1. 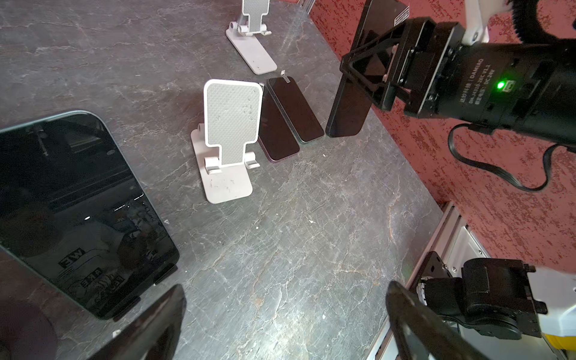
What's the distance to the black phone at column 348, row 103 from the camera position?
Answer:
The black phone at column 348, row 103 sits about 257mm away.
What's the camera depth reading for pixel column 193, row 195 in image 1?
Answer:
It's roughly 267mm from the lens.
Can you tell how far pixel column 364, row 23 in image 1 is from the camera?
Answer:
Estimated at 206mm.
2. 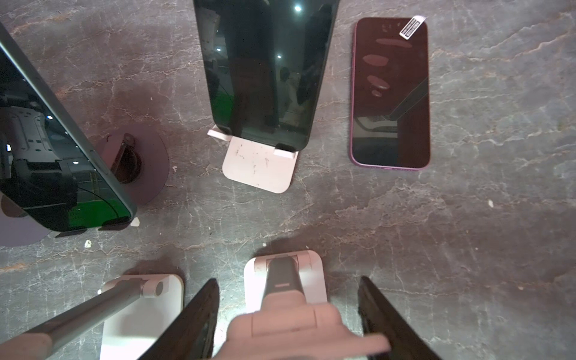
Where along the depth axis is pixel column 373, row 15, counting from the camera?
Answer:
Its depth is about 224mm.
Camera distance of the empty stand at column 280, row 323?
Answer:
72mm or so.
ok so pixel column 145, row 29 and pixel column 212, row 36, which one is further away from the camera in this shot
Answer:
My answer is pixel column 145, row 29.
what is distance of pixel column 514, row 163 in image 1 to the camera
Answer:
About 457mm from the camera.
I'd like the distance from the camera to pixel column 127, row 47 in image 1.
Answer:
Somewhere near 307mm.
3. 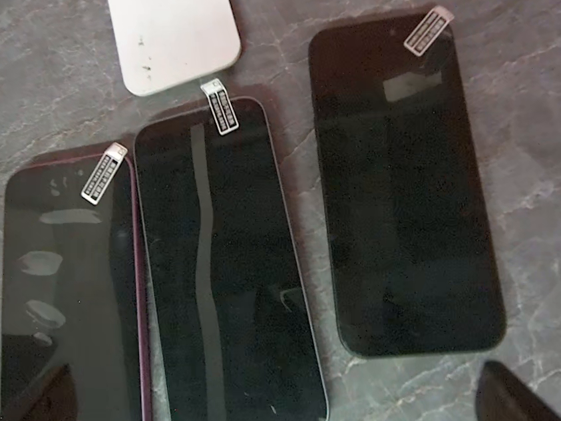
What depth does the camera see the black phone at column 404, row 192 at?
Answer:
Looks like 213mm.
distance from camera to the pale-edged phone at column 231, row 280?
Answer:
Roughly 215mm.
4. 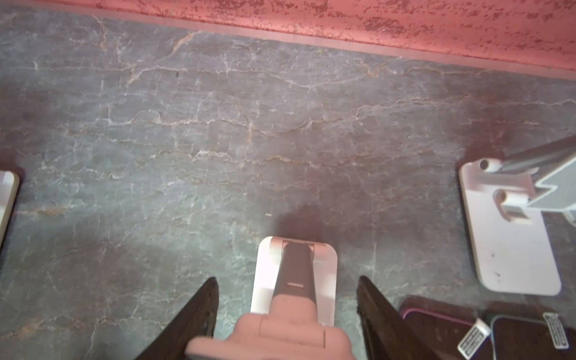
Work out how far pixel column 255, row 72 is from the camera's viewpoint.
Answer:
Maybe 255mm.
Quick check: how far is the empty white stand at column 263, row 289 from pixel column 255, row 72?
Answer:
My estimate is 228mm.
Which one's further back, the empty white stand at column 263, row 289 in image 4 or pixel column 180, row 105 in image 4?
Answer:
Pixel column 180, row 105 in image 4 is further.
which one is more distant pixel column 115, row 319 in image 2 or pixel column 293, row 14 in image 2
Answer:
That would be pixel column 115, row 319 in image 2.
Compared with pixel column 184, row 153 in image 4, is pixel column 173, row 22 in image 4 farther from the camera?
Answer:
Yes.
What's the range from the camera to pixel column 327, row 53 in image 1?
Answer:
I'd estimate 588mm.
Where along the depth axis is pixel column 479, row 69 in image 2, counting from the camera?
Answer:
It's roughly 203mm from the lens.
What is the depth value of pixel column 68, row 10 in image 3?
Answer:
Roughly 251mm from the viewpoint.
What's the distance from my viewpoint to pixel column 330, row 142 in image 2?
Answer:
I'd say 198mm.
